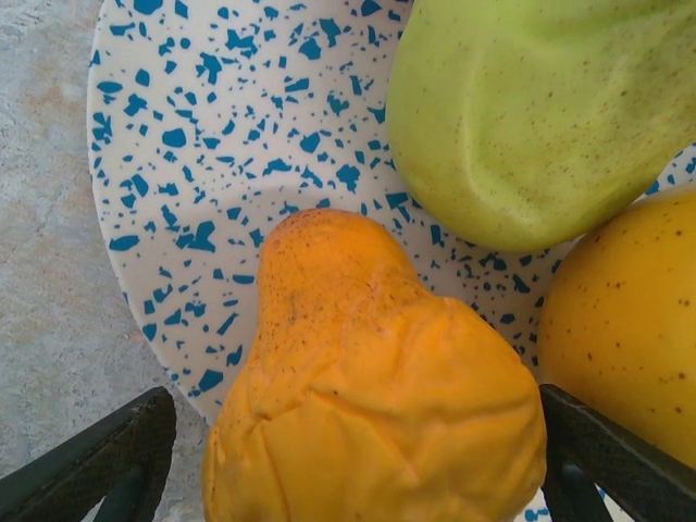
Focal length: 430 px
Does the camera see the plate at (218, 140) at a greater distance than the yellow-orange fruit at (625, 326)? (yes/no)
Yes.
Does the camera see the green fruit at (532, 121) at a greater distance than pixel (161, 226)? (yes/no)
No.
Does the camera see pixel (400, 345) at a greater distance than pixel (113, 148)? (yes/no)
No.
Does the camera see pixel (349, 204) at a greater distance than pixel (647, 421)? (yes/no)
Yes.
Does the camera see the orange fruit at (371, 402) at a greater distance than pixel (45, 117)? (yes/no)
No.
